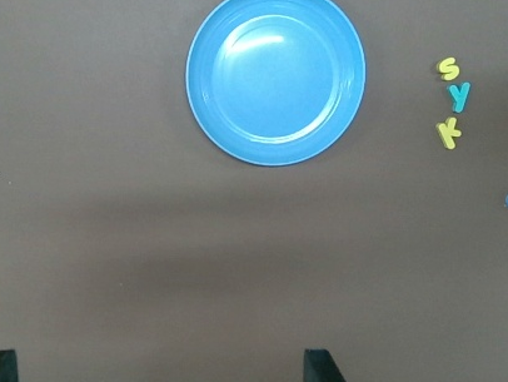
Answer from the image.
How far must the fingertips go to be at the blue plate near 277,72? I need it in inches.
17.3 in
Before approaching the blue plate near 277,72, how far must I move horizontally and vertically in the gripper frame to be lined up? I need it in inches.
4.1 in right / 5.8 in up
